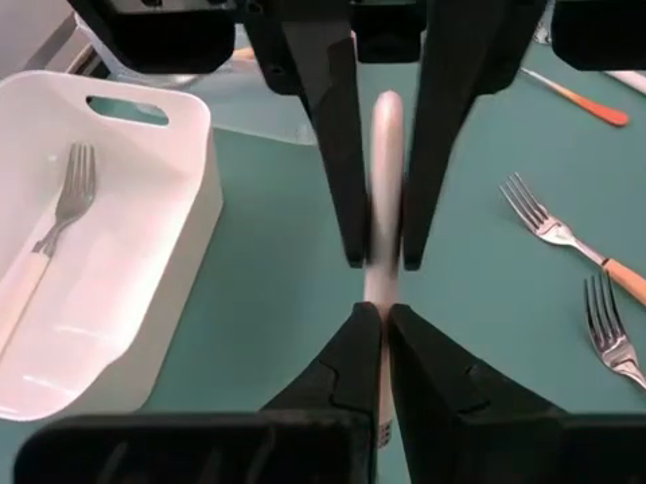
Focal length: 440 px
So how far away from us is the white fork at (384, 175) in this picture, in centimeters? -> 9.3
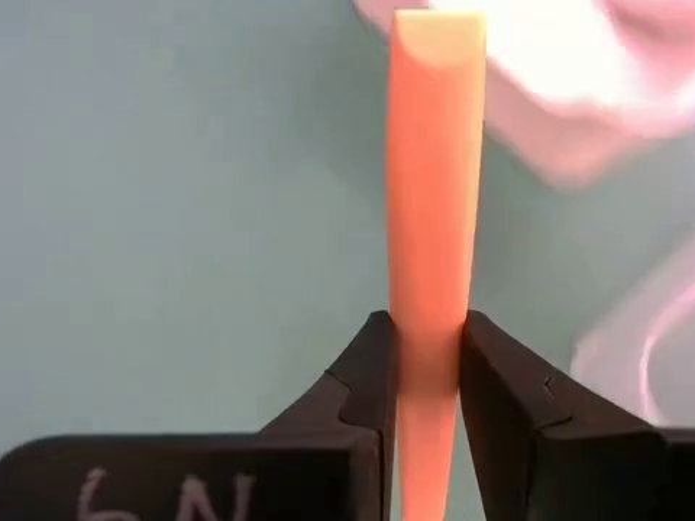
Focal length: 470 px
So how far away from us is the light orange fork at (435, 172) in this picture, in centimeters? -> 8.3
